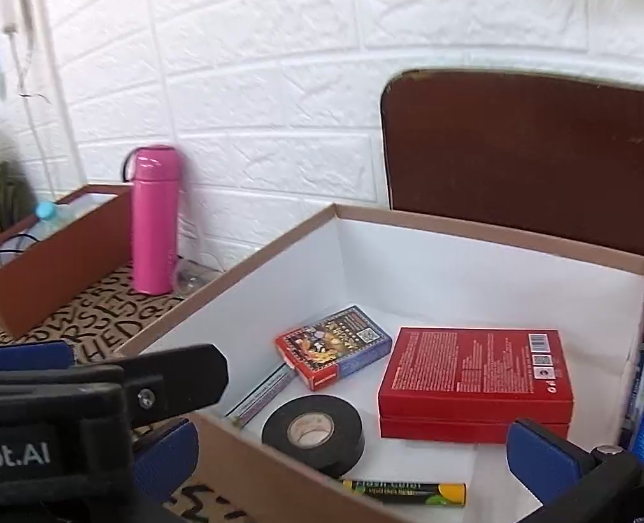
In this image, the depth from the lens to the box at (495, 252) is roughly 38.1 centimeters.
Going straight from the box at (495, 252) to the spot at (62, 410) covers 36.4 centimeters.
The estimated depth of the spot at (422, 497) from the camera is 28.4 centimeters.
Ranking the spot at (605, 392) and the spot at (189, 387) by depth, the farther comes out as the spot at (605, 392).
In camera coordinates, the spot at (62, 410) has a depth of 7.2 centimeters.
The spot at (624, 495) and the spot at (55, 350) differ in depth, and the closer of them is the spot at (624, 495).
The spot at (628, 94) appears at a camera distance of 26.6 centimeters.
